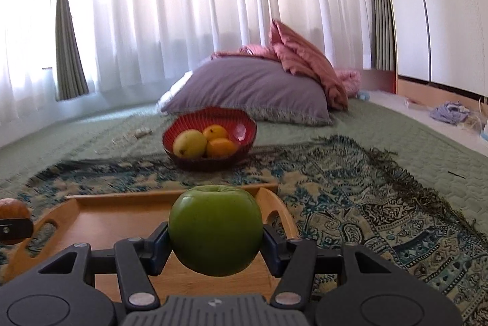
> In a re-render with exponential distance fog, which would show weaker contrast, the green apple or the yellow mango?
the yellow mango
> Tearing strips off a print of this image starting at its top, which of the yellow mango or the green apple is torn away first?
the yellow mango
